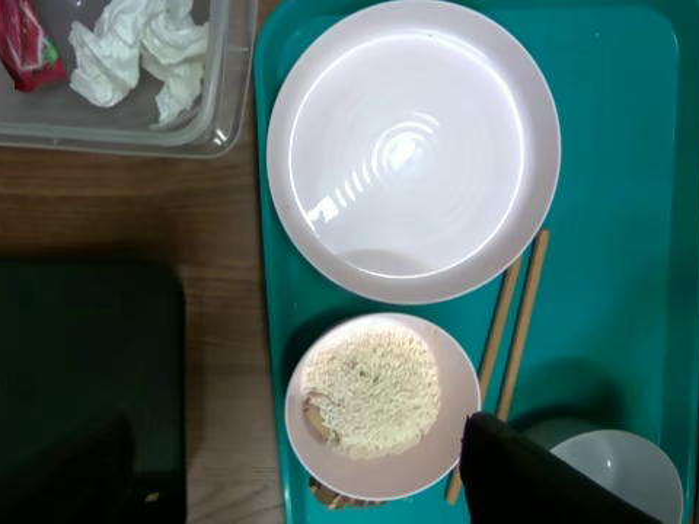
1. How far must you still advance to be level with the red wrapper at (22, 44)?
In the pointing direction, the distance still to close between the jaws and the red wrapper at (22, 44) is 8.5 inches.
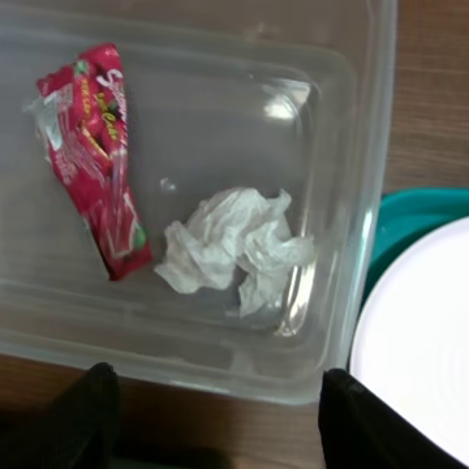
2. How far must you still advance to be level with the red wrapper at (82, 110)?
In the pointing direction, the distance still to close between the jaws and the red wrapper at (82, 110) is 6.9 inches.
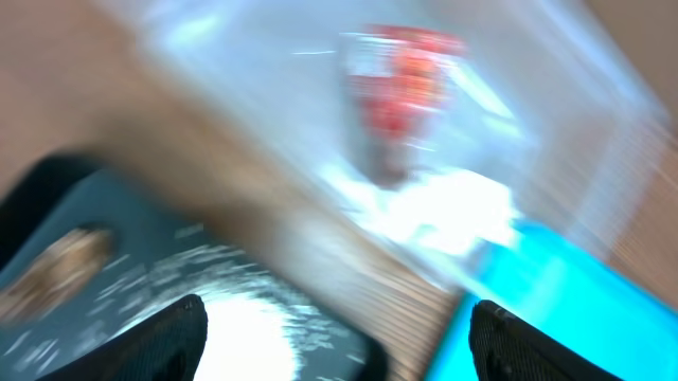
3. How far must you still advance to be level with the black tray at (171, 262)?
In the pointing direction, the distance still to close between the jaws and the black tray at (171, 262) is 5.0 inches.
